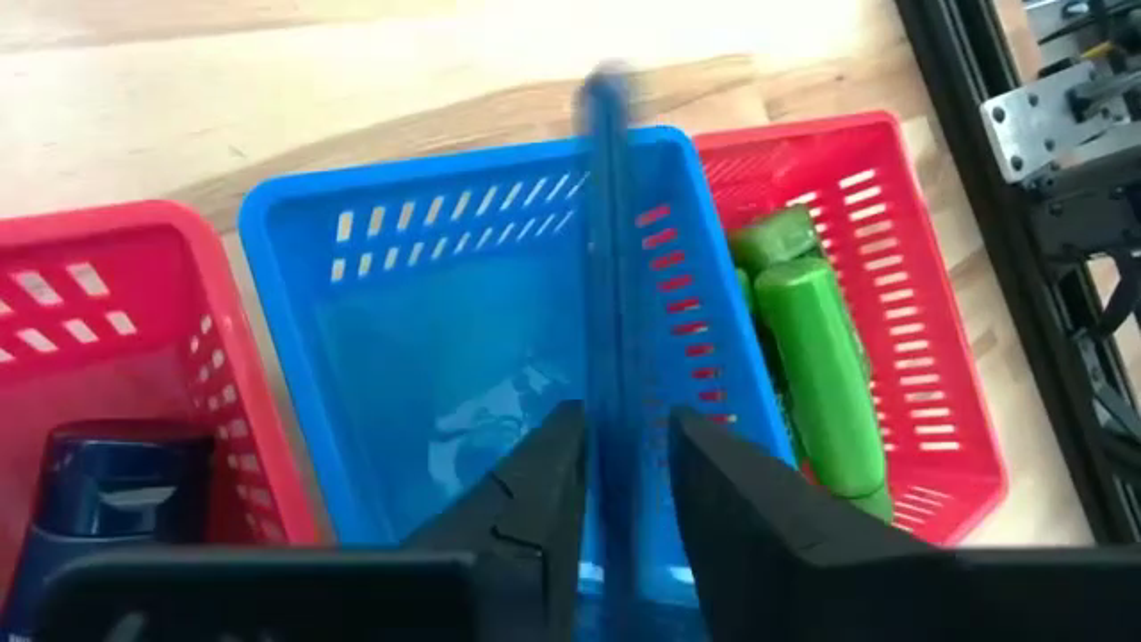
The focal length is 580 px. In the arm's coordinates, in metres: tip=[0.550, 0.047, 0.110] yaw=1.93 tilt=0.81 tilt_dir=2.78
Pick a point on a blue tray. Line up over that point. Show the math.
Blue tray: pixel (446, 232)
Spot straight below the gripper: (445, 441)
Offset right in the picture ~ -0.014 m
Offset up in the picture ~ 0.059 m
Picture right, in the arm's axes = (cos(yaw), sin(yaw)) = (cos(1.93), sin(1.93)) = (-0.352, 0.936)
Picture up, in the arm's axes = (-sin(yaw), cos(yaw)) = (-0.936, -0.352)
Move = offset right * picture right + offset up * picture up = -0.014 * (-0.352, 0.936) + 0.059 * (-0.936, -0.352) = (-0.050, -0.034) m
Goal = tip + move = (0.550, 0.047) + (-0.050, -0.034) = (0.500, 0.013) m
Distance to move = sqrt((-0.050)**2 + (-0.034)**2) = 0.060 m
Lined up already (within 0.02 m)? 0.060 >= 0.02, so no
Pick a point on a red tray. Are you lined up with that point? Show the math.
Red tray: pixel (107, 357)
Spot straight below the gripper: (445, 441)
Offset right in the picture ~ -0.089 m
Offset up in the picture ~ 0.019 m
Picture right, in the arm's axes = (cos(yaw), sin(yaw)) = (cos(1.93), sin(1.93)) = (-0.352, 0.936)
Picture up, in the arm's axes = (-sin(yaw), cos(yaw)) = (-0.936, -0.352)
Move = offset right * picture right + offset up * picture up = -0.089 * (-0.352, 0.936) + 0.019 * (-0.936, -0.352) = (0.014, -0.090) m
Goal = tip + move = (0.550, 0.047) + (0.014, -0.090) = (0.564, -0.043) m
Distance to move = sqrt(0.014**2 + (-0.090)**2) = 0.091 m
Lined up (within 0.02 m)? 0.091 >= 0.02, so no
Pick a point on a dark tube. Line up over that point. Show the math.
Dark tube: pixel (107, 491)
Spot straight below the gripper: (445, 441)
Offset right in the picture ~ -0.082 m
Offset up in the picture ~ -0.012 m
Picture right, in the arm's axes = (cos(yaw), sin(yaw)) = (cos(1.93), sin(1.93)) = (-0.352, 0.936)
Picture up, in the arm's axes = (-sin(yaw), cos(yaw)) = (-0.936, -0.352)
Move = offset right * picture right + offset up * picture up = -0.082 * (-0.352, 0.936) + (-0.012) * (-0.936, -0.352) = (0.040, -0.073) m
Goal = tip + move = (0.550, 0.047) + (0.040, -0.073) = (0.590, -0.026) m
Distance to move = sqrt(0.040**2 + (-0.073)**2) = 0.083 m
Lined up already (within 0.02 m)? 0.083 >= 0.02, so no
